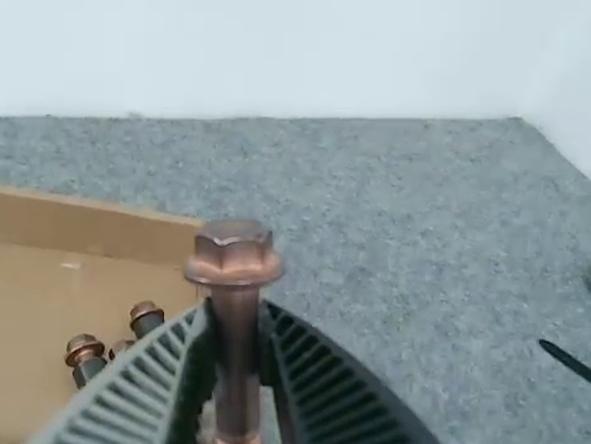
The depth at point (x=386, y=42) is 55.4 centimetres.
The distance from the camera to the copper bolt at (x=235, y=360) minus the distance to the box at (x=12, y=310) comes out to -18.7 centimetres.
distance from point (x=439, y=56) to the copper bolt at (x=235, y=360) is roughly 55.0 centimetres
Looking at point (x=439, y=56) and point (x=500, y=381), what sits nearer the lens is point (x=500, y=381).
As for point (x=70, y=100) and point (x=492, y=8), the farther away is point (x=492, y=8).
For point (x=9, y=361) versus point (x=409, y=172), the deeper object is point (x=409, y=172).
